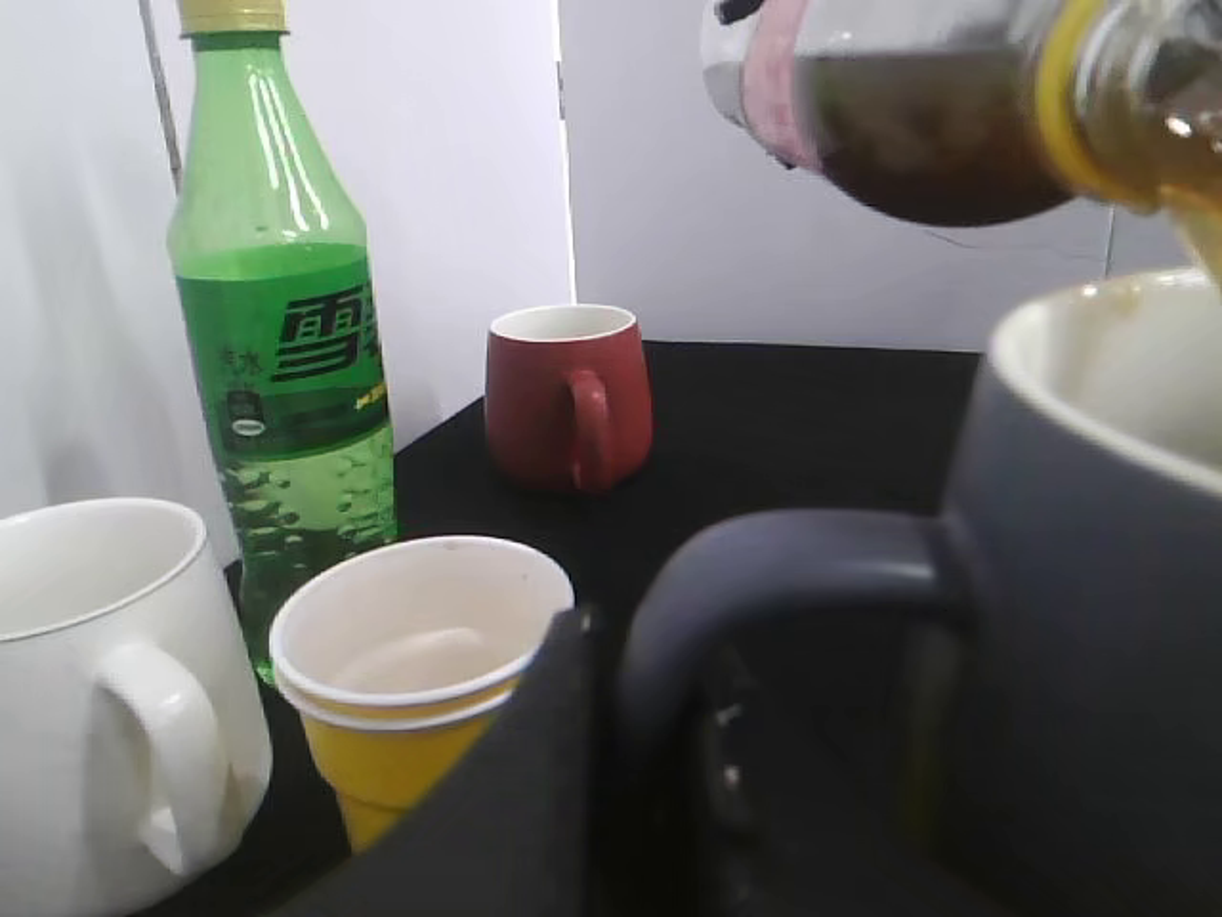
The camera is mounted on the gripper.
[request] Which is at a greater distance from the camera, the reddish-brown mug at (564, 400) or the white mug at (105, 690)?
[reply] The reddish-brown mug
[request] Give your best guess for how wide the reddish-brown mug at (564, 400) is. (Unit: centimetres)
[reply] 8.7 cm
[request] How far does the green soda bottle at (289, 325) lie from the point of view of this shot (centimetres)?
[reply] 29.4 cm
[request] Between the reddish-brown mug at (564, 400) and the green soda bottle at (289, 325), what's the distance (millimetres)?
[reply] 185 mm
